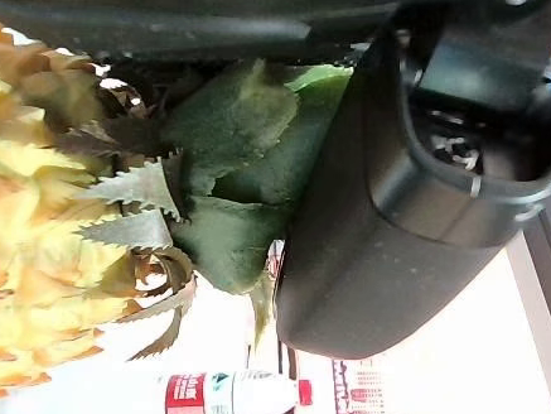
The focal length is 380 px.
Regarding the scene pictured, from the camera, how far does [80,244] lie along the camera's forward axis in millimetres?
83

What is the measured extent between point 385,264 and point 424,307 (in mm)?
14

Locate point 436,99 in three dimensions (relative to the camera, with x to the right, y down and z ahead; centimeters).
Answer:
(2.3, -1.5, 5.4)

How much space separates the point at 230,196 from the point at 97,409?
14.93 inches

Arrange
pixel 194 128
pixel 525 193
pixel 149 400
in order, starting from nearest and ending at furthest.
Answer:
pixel 525 193, pixel 194 128, pixel 149 400

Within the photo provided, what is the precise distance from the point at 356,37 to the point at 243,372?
49.2 cm

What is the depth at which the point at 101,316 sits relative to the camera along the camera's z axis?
0.312ft

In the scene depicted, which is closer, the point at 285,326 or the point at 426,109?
the point at 426,109

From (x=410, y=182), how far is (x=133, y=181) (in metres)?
0.052

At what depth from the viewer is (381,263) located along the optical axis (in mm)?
63

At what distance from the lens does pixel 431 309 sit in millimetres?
70

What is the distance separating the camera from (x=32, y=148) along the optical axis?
0.080 metres

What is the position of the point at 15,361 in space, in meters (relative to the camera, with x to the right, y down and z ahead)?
(-0.063, 0.038, 0.094)

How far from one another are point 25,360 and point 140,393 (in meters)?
0.391

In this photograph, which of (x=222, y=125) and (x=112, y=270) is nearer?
(x=222, y=125)

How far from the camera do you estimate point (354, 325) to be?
0.076 m

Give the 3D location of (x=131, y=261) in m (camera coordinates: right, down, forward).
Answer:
(-0.035, 0.013, 0.094)

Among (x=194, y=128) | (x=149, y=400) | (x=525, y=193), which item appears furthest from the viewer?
(x=149, y=400)

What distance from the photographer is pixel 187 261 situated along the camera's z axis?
8.8cm

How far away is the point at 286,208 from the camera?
0.247ft

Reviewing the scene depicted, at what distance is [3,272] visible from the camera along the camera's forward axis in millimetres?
81

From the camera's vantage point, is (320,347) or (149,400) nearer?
(320,347)

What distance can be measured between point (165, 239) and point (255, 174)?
0.085 feet
